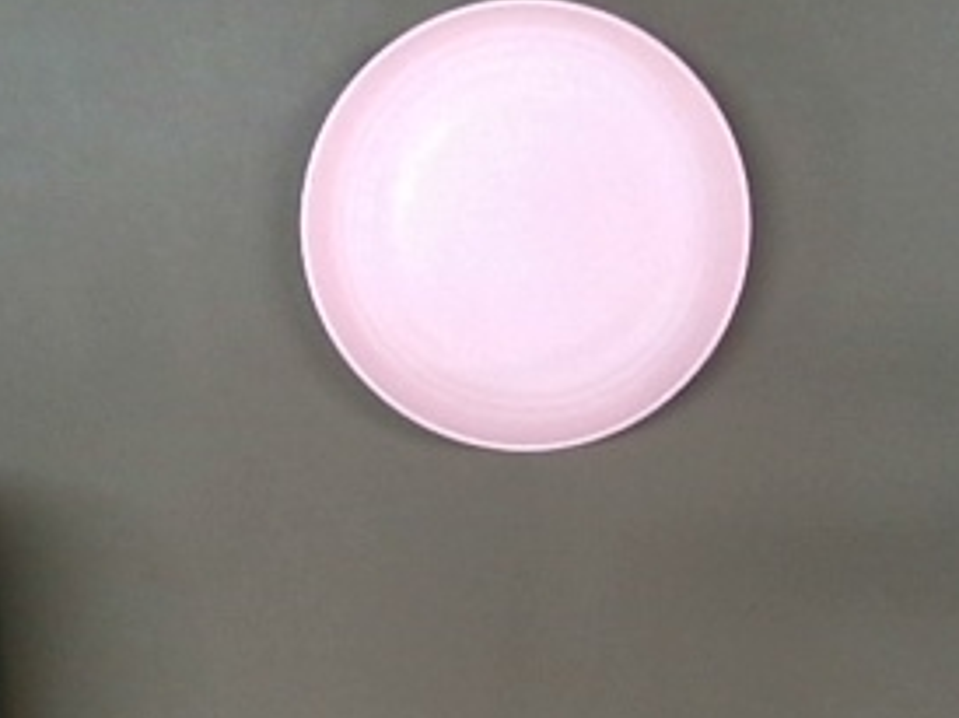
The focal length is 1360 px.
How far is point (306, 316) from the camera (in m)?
0.63
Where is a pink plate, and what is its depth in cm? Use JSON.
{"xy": [530, 194], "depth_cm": 61.8}
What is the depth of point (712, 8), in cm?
60.3
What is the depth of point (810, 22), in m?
0.60
